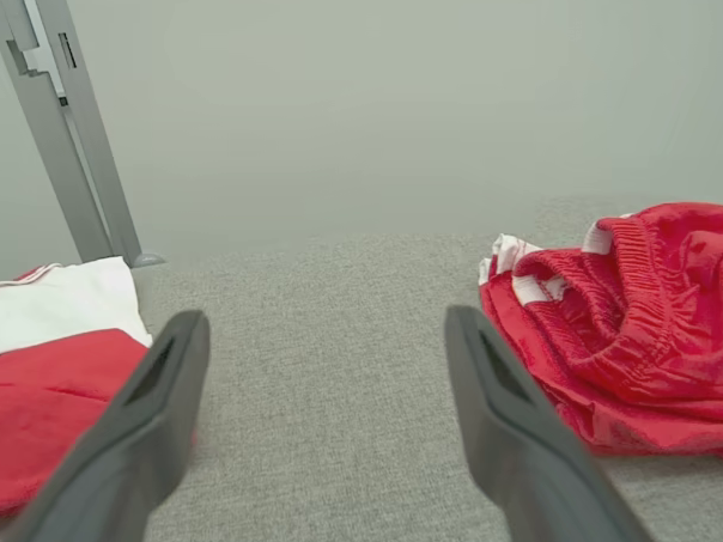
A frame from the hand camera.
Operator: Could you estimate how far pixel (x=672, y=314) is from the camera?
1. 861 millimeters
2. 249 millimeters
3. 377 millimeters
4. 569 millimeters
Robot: 2.
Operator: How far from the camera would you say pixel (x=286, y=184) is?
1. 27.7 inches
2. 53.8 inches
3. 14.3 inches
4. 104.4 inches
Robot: 1.
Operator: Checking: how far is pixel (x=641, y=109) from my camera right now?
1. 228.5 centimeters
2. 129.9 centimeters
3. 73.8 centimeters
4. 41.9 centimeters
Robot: 3.
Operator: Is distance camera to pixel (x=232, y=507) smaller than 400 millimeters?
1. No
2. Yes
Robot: 2.
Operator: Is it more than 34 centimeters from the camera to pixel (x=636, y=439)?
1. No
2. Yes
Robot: 1.
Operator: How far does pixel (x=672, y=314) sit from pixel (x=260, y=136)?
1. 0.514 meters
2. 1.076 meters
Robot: 1.
